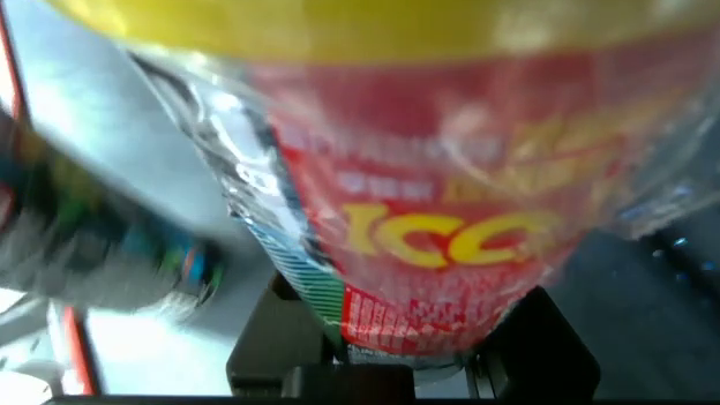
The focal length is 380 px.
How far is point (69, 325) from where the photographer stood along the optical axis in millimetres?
254

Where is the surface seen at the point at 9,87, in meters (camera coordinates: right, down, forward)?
(-0.336, -0.111, 0.359)

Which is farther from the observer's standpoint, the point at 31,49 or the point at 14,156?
the point at 31,49

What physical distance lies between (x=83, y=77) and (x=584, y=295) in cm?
45.6

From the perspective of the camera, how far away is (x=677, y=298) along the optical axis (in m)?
0.208

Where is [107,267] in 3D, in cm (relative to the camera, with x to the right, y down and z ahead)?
(-10.4, 2.7, 15.5)

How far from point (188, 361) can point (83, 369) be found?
70 millimetres

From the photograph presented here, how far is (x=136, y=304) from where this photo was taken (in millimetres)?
186

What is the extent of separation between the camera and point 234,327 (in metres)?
0.244

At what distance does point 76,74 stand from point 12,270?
1.030 ft

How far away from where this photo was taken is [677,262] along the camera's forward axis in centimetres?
21.5

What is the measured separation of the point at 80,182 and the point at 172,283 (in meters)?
0.076

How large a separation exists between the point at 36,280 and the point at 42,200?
0.111 feet

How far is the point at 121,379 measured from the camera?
23.5 cm

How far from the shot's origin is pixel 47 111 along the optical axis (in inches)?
13.43

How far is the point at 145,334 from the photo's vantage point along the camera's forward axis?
9.66 inches

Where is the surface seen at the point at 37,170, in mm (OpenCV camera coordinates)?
(-107, -11, 124)

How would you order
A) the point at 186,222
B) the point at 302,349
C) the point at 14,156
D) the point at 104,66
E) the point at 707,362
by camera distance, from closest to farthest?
1. the point at 302,349
2. the point at 14,156
3. the point at 707,362
4. the point at 186,222
5. the point at 104,66

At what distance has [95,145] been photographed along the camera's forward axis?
0.321 meters

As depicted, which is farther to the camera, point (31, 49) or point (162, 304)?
point (31, 49)

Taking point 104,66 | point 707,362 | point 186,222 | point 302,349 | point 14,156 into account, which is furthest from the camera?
point 104,66

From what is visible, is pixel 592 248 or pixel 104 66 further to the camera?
pixel 104 66

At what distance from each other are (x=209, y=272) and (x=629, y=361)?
25.4 centimetres
